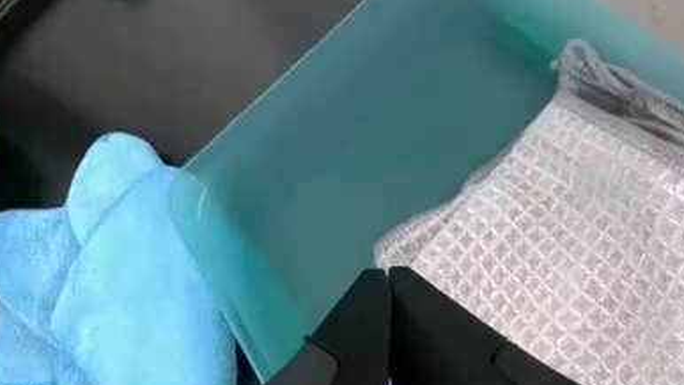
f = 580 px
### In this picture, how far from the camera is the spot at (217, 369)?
280 millimeters

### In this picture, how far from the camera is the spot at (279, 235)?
302 millimeters

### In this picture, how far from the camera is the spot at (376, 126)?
303 millimeters

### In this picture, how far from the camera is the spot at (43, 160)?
432 millimeters

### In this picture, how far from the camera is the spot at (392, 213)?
287 millimeters

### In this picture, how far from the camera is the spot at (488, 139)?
280 millimeters

